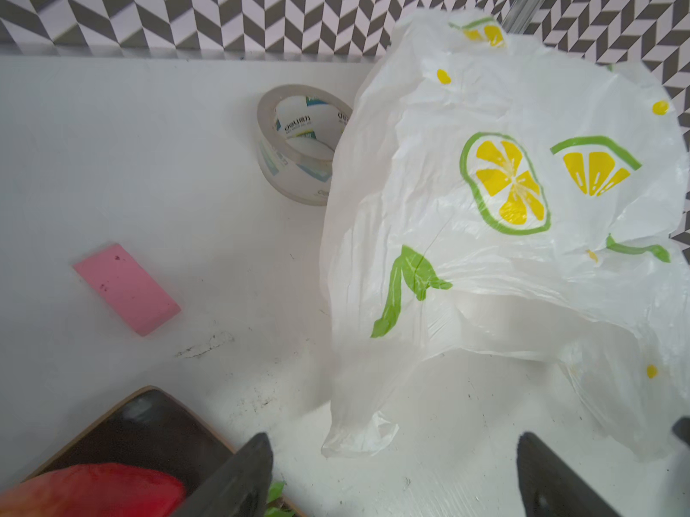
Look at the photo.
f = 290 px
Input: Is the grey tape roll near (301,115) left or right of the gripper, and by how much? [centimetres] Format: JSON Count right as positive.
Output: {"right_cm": -8.2}
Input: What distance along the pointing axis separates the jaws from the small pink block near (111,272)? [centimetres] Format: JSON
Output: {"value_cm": 12.5}
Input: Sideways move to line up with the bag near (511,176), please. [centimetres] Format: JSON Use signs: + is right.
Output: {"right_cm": 7.7}
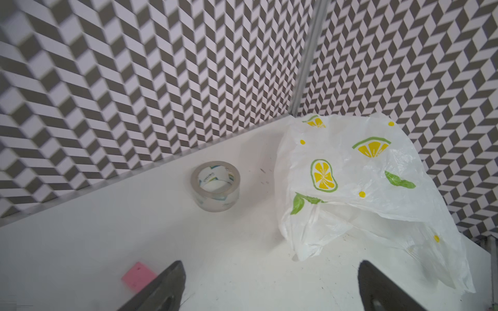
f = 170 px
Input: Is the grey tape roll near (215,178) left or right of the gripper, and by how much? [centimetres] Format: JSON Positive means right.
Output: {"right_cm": -9.1}
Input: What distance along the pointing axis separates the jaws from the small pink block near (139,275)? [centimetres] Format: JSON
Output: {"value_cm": 7.8}
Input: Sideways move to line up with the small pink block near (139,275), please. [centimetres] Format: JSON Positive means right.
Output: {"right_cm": -15.8}
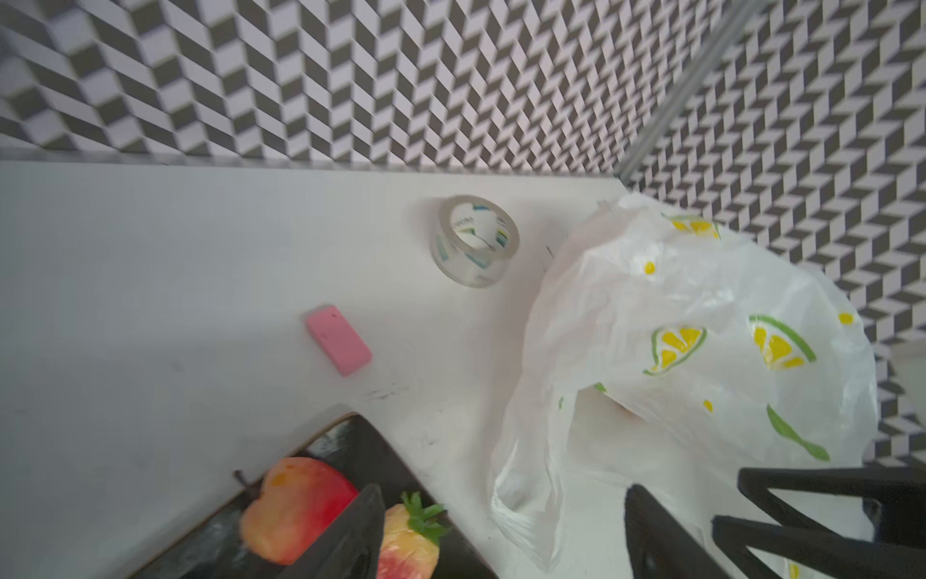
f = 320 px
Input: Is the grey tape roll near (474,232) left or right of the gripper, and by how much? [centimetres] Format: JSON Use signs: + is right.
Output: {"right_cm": -1.8}
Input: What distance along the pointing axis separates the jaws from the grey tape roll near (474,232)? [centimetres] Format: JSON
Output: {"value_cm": 38.1}
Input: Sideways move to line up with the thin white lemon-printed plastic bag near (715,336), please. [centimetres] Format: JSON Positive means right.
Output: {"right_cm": 21.0}
